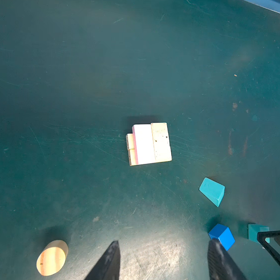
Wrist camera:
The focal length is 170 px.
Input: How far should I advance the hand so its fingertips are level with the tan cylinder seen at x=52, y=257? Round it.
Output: Something like 3in.
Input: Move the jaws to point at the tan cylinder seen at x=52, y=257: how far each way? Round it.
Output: Shift it 5in to the left and 5in down.
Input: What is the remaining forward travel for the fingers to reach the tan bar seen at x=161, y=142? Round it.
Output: The tan bar seen at x=161, y=142: 8in.
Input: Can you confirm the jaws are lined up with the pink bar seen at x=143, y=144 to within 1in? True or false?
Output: False
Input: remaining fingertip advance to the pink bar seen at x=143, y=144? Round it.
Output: That'd be 7in.
